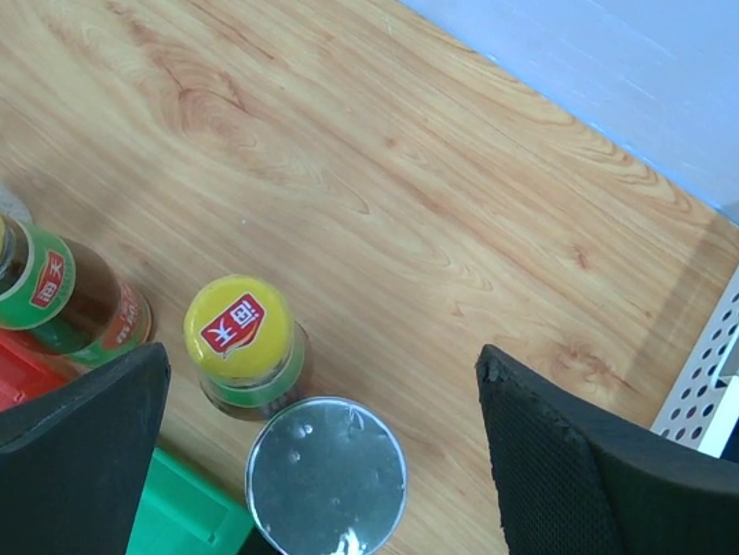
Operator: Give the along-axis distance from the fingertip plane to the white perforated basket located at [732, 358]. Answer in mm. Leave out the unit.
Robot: 88
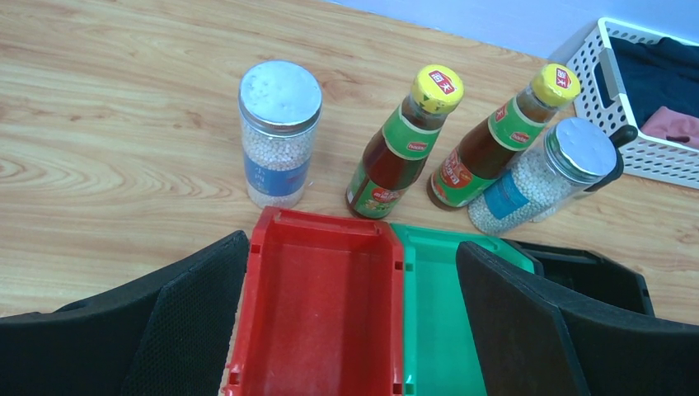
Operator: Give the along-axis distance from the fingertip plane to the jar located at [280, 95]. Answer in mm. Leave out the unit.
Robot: 129
